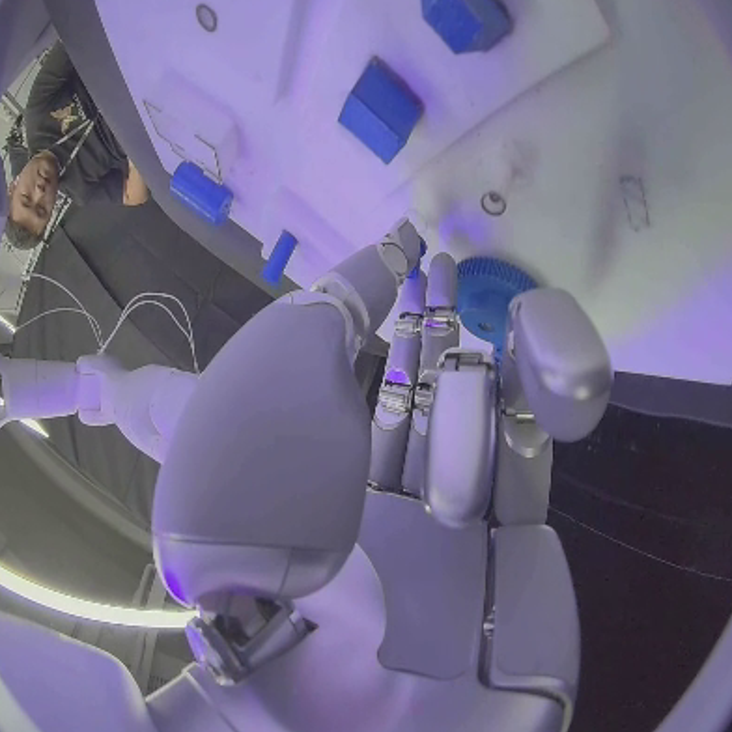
**Find the difference in distance from the camera, pixel <234, 195> versus pixel <262, 165>. (Unit: centimetres) Use a full sentence.**
Pixel <234, 195> sits deeper in the scene than pixel <262, 165>, by 6.6 centimetres.

**What's nearer the camera in this picture, the small blue toothed plastic disc at pixel <490, 294> or pixel <228, 176>? Use a full sentence.**
From the camera's viewpoint, the closer of the small blue toothed plastic disc at pixel <490, 294> and pixel <228, 176> is the small blue toothed plastic disc at pixel <490, 294>.

**Is pixel <499, 131> farther from the camera than pixel <211, 316>, or is it the other way around? Use a full sentence.**
Out of pixel <499, 131> and pixel <211, 316>, the one further from the camera is pixel <211, 316>.

